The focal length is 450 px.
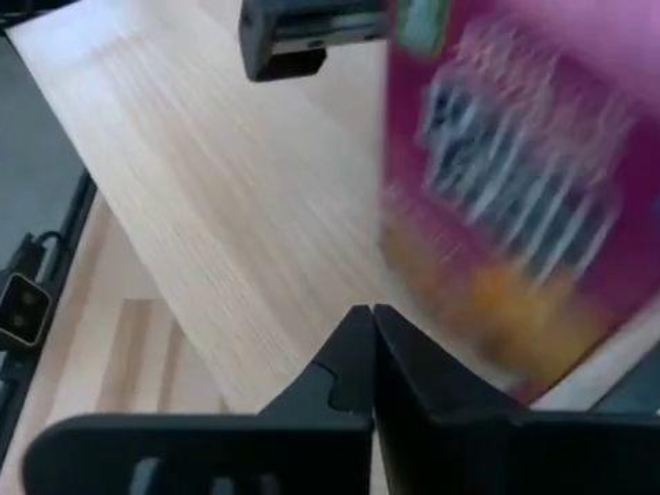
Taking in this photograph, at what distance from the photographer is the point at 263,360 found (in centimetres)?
17.0

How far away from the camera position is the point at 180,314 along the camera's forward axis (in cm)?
18.3

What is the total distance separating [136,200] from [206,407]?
15.4cm

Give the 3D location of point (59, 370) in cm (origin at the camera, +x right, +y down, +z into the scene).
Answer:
(-19.6, 8.9, 31.8)

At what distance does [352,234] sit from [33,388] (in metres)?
0.270

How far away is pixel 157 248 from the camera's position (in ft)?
0.665

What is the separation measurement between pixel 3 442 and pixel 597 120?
37.5 centimetres

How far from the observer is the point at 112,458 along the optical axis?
3.4 cm

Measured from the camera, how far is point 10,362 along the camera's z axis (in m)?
0.321

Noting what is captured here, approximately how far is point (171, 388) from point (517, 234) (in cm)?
27.3

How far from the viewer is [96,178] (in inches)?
9.11

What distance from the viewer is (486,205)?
0.373 feet

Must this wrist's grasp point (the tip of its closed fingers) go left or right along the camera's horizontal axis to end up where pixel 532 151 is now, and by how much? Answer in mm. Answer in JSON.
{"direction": "right", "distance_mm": 33}

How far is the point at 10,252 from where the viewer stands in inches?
53.07

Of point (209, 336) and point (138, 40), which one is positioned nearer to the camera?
point (209, 336)

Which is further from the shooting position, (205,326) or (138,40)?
(138,40)

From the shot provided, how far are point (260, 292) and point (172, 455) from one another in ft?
0.503

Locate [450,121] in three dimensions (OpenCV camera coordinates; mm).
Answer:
(30, -32, 113)

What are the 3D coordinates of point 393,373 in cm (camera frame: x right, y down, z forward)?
(1.1, 2.2, 7.7)

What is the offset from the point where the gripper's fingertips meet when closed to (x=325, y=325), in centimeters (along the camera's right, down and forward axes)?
(-1.1, 1.1, 6.6)

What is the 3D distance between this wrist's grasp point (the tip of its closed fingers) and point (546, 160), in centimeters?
5.4

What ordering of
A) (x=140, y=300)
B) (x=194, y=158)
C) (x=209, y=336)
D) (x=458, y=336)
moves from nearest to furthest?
(x=458, y=336), (x=209, y=336), (x=194, y=158), (x=140, y=300)

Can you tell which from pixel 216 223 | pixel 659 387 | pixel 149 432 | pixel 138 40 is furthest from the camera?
pixel 138 40

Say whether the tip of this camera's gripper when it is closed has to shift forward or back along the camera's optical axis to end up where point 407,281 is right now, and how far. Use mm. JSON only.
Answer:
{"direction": "forward", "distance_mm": 68}

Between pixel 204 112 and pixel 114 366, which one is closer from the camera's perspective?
pixel 204 112

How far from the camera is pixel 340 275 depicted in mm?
187

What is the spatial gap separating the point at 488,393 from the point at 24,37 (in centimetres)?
38.1
